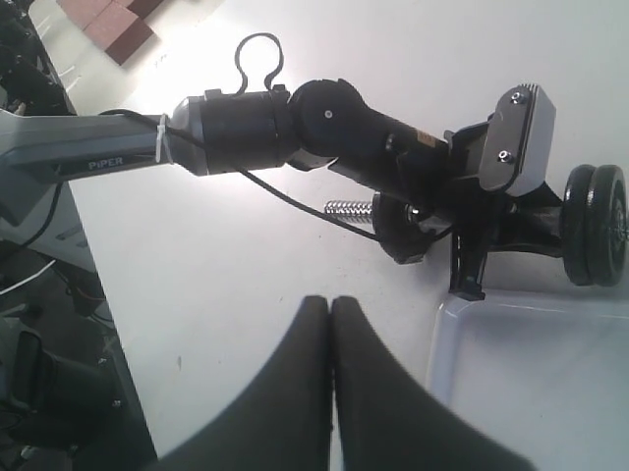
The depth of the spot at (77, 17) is 52.1 inches.
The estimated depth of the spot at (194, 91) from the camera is 34.5 inches.
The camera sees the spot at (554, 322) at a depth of 15.4 inches.
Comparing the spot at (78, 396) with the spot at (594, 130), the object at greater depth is the spot at (78, 396).
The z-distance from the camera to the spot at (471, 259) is 13.9 inches.
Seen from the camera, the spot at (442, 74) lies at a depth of 23.6 inches.
